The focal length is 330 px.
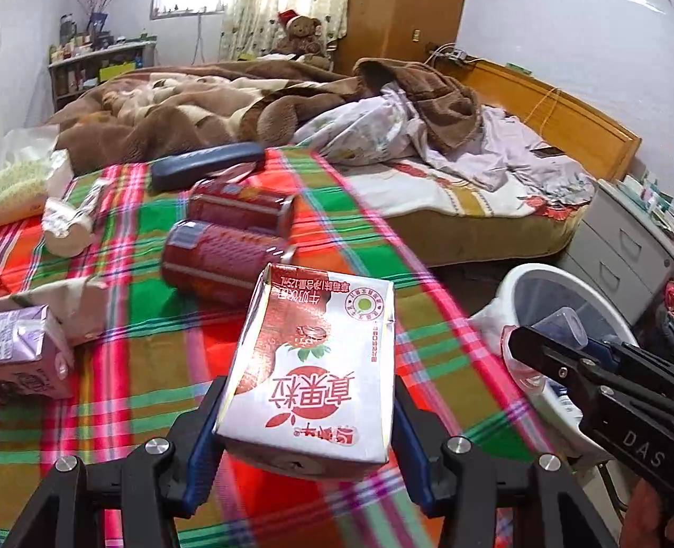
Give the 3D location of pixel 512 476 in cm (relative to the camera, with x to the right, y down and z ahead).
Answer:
(4.7, 5.1, 6.4)

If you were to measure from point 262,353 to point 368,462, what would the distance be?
0.151 ft

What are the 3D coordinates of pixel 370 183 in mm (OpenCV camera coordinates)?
(72, -192, 673)

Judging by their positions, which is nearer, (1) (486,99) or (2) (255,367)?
(2) (255,367)

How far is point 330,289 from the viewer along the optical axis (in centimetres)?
11.9

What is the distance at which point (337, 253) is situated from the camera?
0.286 meters

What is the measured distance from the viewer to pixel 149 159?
454 millimetres

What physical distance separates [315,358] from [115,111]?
2.776ft

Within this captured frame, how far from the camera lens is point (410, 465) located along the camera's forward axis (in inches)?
3.01

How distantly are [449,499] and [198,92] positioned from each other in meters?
0.887

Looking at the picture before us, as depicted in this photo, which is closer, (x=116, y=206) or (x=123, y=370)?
(x=123, y=370)

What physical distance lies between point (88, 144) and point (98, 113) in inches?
12.36

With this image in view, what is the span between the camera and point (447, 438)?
0.077m

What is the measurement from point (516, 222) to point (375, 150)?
434 mm

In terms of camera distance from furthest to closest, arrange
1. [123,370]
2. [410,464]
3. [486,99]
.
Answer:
[486,99] > [123,370] > [410,464]

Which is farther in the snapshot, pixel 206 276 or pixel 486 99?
pixel 486 99

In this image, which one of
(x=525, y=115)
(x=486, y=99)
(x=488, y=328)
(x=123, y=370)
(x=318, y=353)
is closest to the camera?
(x=318, y=353)

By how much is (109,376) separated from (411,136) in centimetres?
87.7

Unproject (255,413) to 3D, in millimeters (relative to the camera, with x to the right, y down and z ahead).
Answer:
(-22, 38, 82)

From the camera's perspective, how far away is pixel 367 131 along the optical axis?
67.2cm

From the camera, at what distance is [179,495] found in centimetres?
5.6

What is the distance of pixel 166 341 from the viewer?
0.605 feet

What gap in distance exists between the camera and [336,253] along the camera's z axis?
0.937ft
